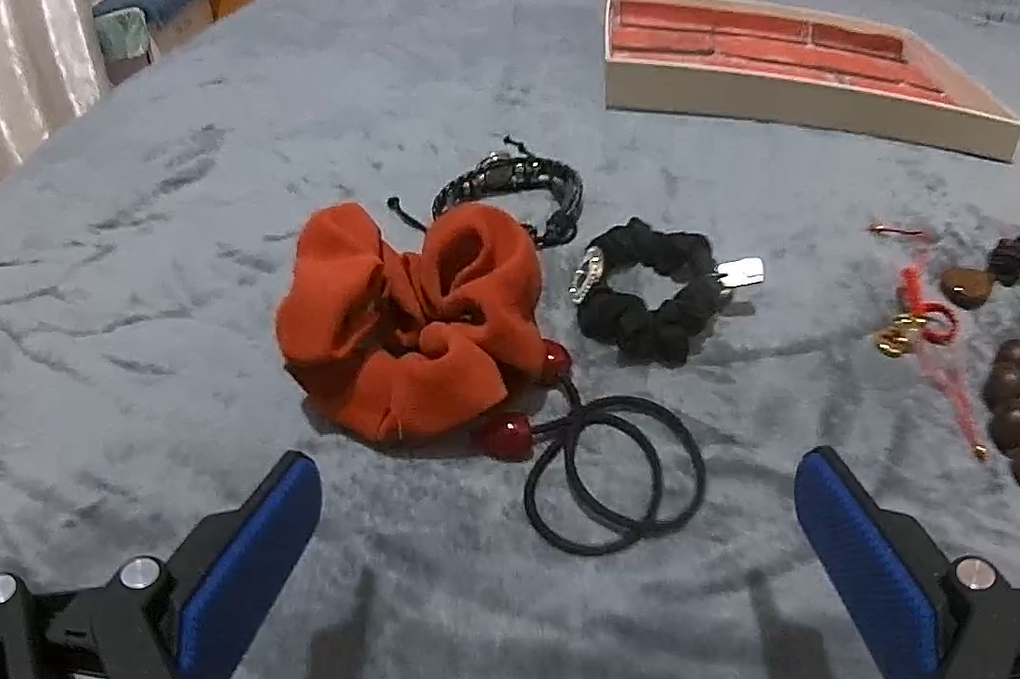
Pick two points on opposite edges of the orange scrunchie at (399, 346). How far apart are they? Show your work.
Actual span ≈ 8.0 cm
Edge pixels: (275, 322), (535, 322)
Span in the image = 535 - 275 = 260 px
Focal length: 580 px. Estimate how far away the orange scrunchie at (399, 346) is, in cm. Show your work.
Depth = focal length × actual span / span in the image = 580 × 8.0 / 260 = 17.8 cm
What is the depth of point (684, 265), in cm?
24.2
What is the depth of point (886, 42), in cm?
51.4
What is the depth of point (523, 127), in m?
0.348
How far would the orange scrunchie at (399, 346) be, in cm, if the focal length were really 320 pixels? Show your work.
Depth = focal length × actual span / span in the image = 320 × 8.0 / 260 = 9.8 cm
